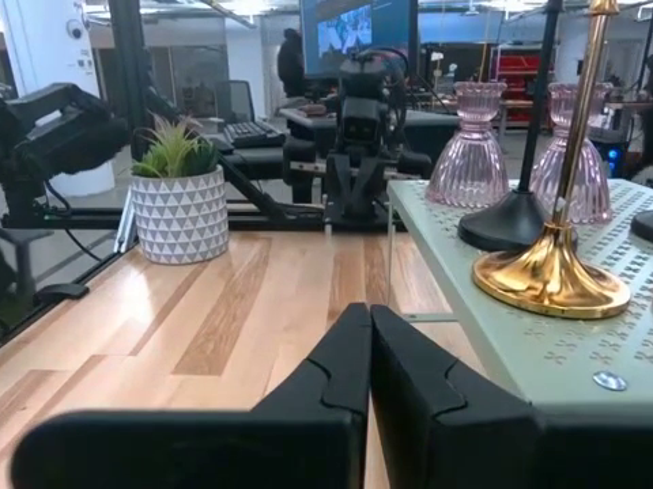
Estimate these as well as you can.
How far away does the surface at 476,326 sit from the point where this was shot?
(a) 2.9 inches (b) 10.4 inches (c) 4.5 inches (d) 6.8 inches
d

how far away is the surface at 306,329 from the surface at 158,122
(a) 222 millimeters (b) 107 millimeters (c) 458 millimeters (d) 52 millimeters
c

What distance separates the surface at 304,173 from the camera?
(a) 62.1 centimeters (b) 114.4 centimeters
a

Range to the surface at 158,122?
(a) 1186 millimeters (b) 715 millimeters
b

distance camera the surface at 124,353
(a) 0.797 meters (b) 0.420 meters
b

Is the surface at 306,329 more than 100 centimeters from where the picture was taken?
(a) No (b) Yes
a

